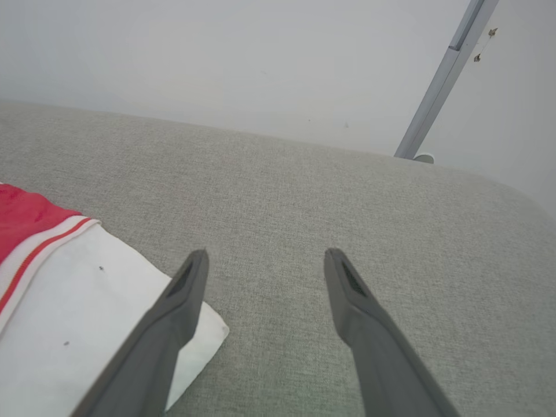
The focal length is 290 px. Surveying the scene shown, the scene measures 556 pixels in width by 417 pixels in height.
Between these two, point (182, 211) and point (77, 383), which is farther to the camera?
point (182, 211)

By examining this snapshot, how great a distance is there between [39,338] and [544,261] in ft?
1.283

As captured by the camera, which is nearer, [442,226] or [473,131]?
[442,226]

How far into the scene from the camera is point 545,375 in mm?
186

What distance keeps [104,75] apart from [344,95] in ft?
1.281

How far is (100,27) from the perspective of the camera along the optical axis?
0.392 meters

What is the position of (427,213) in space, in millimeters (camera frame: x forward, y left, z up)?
(280, -142, -5)

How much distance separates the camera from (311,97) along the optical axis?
46.9cm

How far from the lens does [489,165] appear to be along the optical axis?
1.941ft

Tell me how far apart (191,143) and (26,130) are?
16.8 centimetres

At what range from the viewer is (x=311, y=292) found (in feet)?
0.627

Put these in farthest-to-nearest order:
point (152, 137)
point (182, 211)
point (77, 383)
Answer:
1. point (152, 137)
2. point (182, 211)
3. point (77, 383)

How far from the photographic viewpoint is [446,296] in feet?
0.698

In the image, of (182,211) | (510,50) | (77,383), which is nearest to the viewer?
(77,383)

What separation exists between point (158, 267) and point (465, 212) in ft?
0.953

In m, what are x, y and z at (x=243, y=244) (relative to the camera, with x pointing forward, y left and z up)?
(0.209, 0.025, -0.026)

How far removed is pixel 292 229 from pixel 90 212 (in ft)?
0.501

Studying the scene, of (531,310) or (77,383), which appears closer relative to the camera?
(77,383)

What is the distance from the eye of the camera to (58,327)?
0.138m

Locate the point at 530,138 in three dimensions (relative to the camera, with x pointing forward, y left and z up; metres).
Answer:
(0.548, -0.471, 0.132)

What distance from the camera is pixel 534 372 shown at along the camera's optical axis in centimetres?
18.5

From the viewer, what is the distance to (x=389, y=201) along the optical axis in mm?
282

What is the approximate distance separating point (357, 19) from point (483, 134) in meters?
0.334
